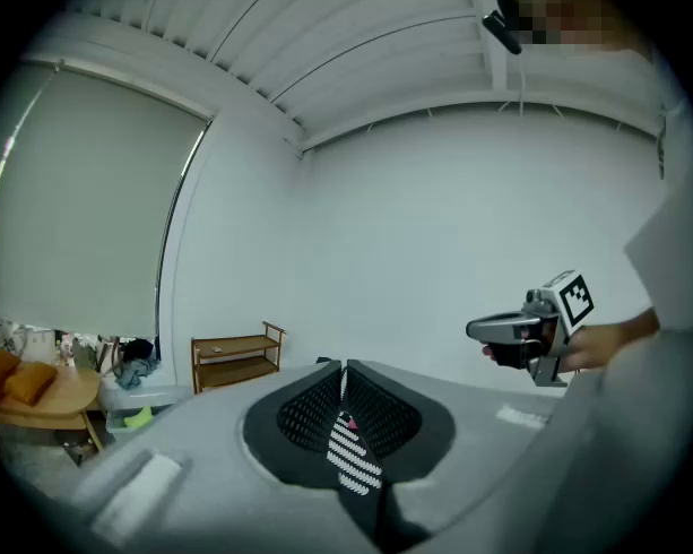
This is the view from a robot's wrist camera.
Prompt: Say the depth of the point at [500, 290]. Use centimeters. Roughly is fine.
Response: It's roughly 76 cm from the lens.

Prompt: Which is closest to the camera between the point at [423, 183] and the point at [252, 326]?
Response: The point at [423, 183].

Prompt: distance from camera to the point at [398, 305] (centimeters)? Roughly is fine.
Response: I'd estimate 106 cm.

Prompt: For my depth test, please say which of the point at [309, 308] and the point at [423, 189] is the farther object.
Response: It's the point at [309, 308].

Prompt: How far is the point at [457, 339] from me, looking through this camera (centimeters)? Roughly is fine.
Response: Close to 85 cm.

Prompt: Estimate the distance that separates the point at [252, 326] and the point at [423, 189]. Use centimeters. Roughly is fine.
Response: Approximately 181 cm.

